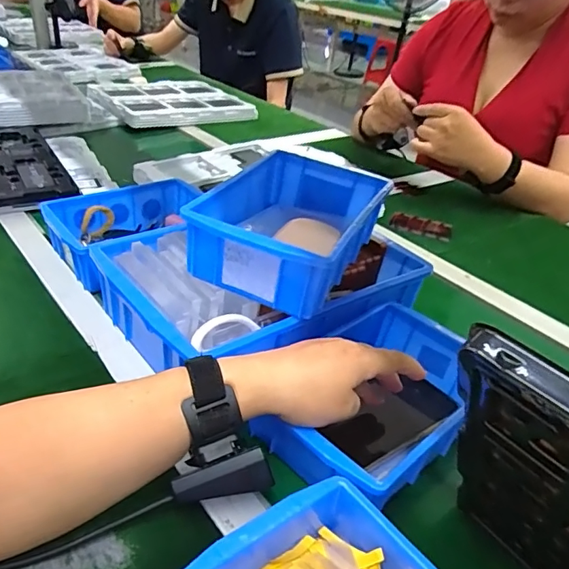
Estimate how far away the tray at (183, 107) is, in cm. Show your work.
Endpoints: (87, 87), (257, 116)
True size ≈ 42.0 cm
Size in the image = √((257 - 87)² + (116 - 87)²) = 172 px
Focal length ≈ 480 px
Depth = focal length · true size / size in the image = 480 · 42.0 / 172 = 117.2 cm
